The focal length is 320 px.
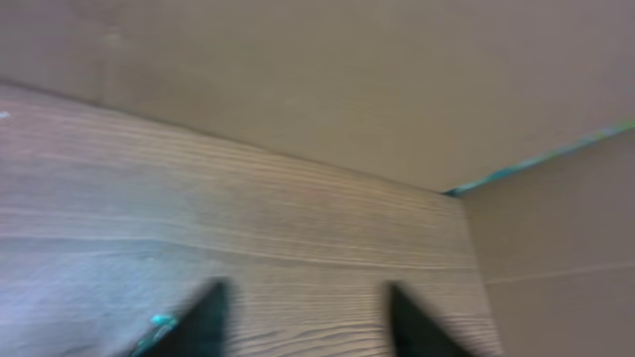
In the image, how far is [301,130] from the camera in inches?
18.01

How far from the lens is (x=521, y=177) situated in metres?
0.58

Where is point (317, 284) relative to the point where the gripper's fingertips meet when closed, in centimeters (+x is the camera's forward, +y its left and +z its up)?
(35.1, -0.3, -11.3)

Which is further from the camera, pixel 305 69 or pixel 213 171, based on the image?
pixel 213 171

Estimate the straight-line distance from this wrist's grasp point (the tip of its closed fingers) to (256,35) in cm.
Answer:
28.0

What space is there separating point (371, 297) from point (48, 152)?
0.45 meters

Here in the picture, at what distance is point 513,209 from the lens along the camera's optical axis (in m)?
0.58

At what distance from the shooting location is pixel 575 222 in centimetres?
50.2

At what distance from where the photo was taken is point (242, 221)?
422 mm

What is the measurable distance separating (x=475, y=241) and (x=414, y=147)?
0.26 meters

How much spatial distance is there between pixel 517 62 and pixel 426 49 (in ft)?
0.35

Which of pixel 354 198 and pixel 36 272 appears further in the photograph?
pixel 354 198

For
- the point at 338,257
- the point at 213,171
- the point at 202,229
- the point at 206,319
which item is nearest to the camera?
the point at 206,319

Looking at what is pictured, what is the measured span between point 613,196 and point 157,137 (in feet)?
2.12

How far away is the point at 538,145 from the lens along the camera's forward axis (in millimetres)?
514

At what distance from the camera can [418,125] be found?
0.46 m

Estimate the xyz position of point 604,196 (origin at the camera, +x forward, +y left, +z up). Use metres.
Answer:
(0.478, -0.435, -0.030)

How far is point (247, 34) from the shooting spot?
307mm

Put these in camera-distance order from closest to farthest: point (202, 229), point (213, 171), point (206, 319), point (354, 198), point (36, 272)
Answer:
point (206, 319) < point (36, 272) < point (202, 229) < point (213, 171) < point (354, 198)

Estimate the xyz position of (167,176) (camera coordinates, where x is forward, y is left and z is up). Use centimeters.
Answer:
(39.0, 17.9, 0.1)

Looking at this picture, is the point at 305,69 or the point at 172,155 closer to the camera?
the point at 305,69

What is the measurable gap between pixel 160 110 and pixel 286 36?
19.5 cm

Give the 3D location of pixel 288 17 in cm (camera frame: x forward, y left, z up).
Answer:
(29.2, 2.4, 14.6)

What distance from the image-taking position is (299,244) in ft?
1.49

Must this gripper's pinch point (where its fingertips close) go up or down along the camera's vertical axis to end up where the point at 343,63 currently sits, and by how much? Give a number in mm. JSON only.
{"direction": "up", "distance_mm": 157}

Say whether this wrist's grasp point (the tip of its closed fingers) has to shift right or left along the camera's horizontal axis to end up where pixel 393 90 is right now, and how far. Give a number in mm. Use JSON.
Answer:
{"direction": "right", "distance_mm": 96}

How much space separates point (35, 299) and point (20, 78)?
0.755ft
